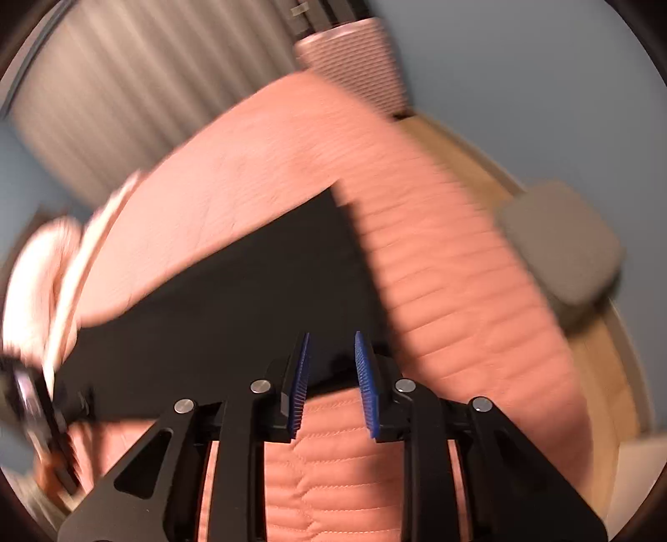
How far is pixel (422, 96) located from pixel (407, 214)? (Unit: centimetres) Round it. Reply in plain English.
The distance is about 133 cm.
Distance of pixel (313, 271) relative to pixel (400, 74)? (Unit: centimetres) Round it. Reply in plain English.
Approximately 147 cm.
which one is more distant pixel (422, 96) or pixel (407, 214)
Reply in plain English.
Pixel (422, 96), I'd say.
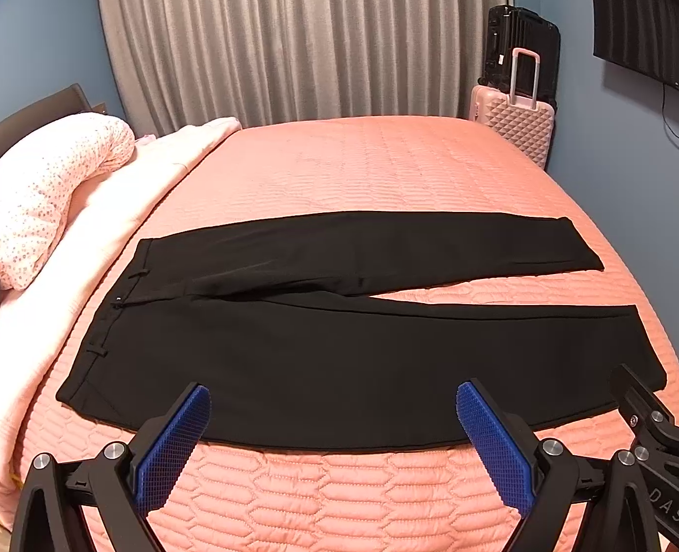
How far is pixel (254, 232) located from pixel (407, 314)? (Unit: centimetres) Round it. Reply in plain English.
The distance is about 36 cm.
Distance of pixel (91, 233) relative to pixel (358, 198)? (Unit: centimetres) Round it. Reply in plain English.
Approximately 72 cm.
which one is more distant pixel (91, 233) or pixel (534, 86)
Reply in plain English.
Pixel (534, 86), I'd say.
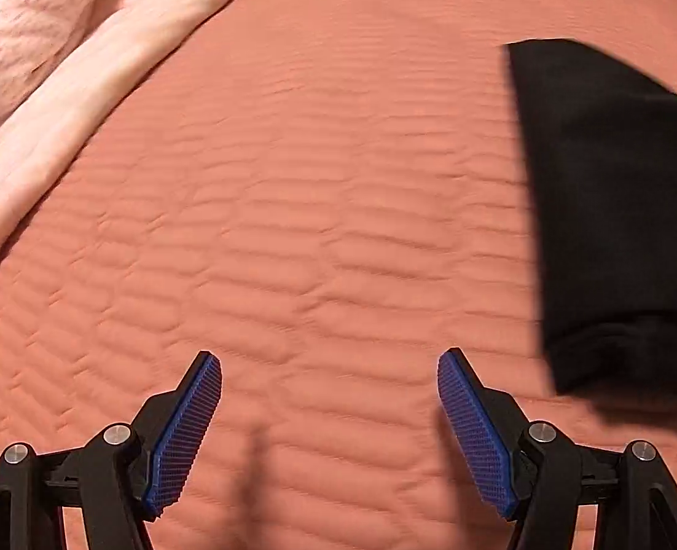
How far is pixel (492, 261) located from pixel (24, 193)? (Unit: centimetres) Round it. Reply in plain English.
The distance is about 37 cm.
Distance of pixel (161, 235) relative to pixel (513, 5)? (Unit: centimetres) Round it. Reply in plain English.
Approximately 47 cm.
which one is more distant pixel (161, 235) or pixel (513, 5)
Reply in plain English.
Pixel (513, 5), I'd say.
